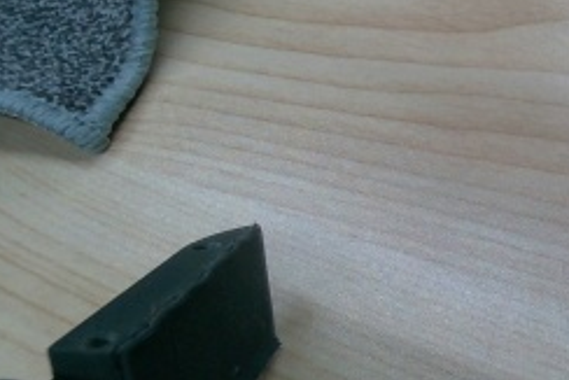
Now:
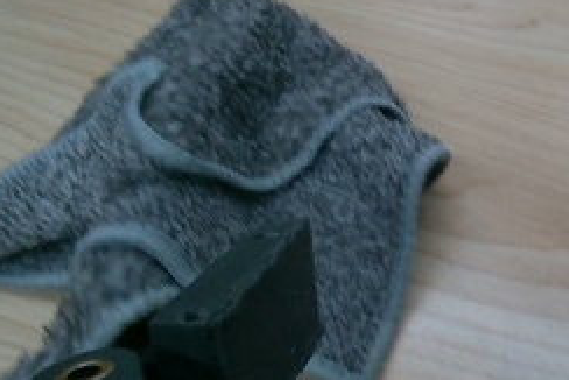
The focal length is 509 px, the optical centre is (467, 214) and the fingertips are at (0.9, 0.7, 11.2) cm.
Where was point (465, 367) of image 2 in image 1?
[238, 111]
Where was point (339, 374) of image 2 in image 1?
[51, 110]
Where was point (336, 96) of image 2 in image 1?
out of view
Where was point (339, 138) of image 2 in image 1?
out of view
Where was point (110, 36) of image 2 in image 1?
out of view
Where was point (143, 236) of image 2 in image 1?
out of view
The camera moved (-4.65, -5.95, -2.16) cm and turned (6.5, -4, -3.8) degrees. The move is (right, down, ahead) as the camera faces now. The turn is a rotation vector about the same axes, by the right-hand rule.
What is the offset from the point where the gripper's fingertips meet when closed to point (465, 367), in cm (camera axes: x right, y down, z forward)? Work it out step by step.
In image 1: (238, 111)
Lens distortion: small
With the camera's turn undone = (238, 111) rotated by (-6.5, 4, 3.8) degrees = (288, 159)
Shift in y = 159 − 367 = -208 px
Pixels from centre = 159 − 214 = -55 px
Depth = (focal length × move down − pixels from centre × move ahead) / shift = (509 × (-5.95) − (-55) × (-2.16)) / (-208) = (-3028.55 − 118.8) / (-208) = -3147.35 / (-208) = 15.1 cm
Right of the camera = (x − centre x) × depth / focal length = (465 − 467) × 15.1 / 509 = -0.1 cm
Down from the camera = (y − centre y) × depth / focal length = (367 − 214) × 15.1 / 509 = 4.5 cm
From the fingertips = (right, down, depth) − fingertips = (-0.1, 4.5, 15.1) − (0.9, 0.7, 11.2) = (-1.0, 3.8, 3.9) cm
Would the fingertips close on that exact spot? no
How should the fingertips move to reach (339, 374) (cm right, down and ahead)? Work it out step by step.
In image 1: (51, 110)
Lens distortion: small
With the camera's turn undone = (51, 110) rotated by (-6.5, 4, 3.8) degrees = (119, 149)
Shift in y = 149 − 374 = -225 px
Pixels from centre = 149 − 214 = -65 px
Depth = (focal length × move down − pixels from centre × move ahead) / shift = (509 × (-5.95) − (-65) × (-2.16)) / (-225) = (-3028.55 − 140.4) / (-225) = -3168.95 / (-225) = 14.1 cm
Right of the camera = (x − centre x) × depth / focal length = (339 − 467) × 14.1 / 509 = -3.5 cm
Down from the camera = (y − centre y) × depth / focal length = (374 − 214) × 14.1 / 509 = 4.4 cm
From the fingertips = (right, down, depth) − fingertips = (-3.5, 4.4, 14.1) − (0.9, 0.7, 11.2) = (-4.4, 3.7, 2.9) cm
Would the fingertips close on that exact spot? no
